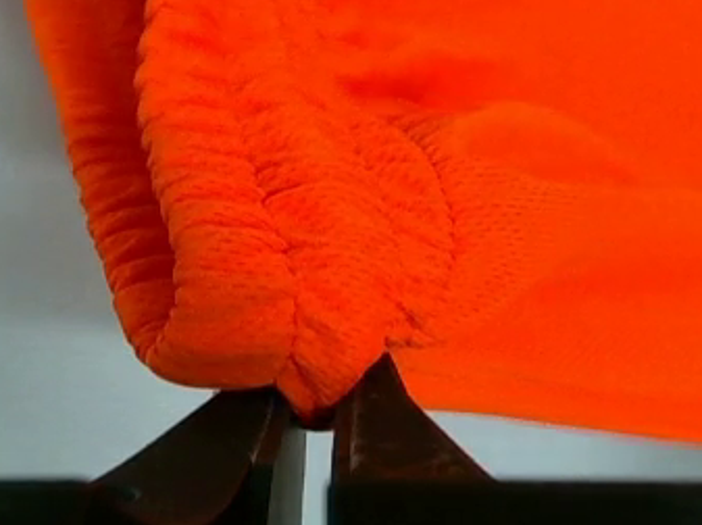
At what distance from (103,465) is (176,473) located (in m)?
0.325

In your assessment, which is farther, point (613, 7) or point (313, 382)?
point (613, 7)

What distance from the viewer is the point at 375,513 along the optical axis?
4.1cm

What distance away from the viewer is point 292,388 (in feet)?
0.384

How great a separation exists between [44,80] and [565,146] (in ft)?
0.658

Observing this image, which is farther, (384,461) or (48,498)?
(384,461)

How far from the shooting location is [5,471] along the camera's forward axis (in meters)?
0.363

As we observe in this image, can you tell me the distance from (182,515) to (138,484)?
0.045 feet

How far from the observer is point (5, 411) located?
35.4 cm

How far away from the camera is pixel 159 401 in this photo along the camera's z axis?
0.383 metres

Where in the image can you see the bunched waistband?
(267,223)

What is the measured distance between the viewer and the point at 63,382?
0.361m

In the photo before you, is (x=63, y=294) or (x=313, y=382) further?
(x=63, y=294)

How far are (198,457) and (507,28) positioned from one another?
26.7cm

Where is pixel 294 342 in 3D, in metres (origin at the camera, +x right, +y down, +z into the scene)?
(-0.008, 0.011, 0.115)

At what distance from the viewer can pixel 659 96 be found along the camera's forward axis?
35.4 centimetres

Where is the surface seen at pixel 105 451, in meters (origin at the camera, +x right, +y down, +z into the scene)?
(-0.114, 0.087, 0.380)

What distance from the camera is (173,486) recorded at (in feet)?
0.254
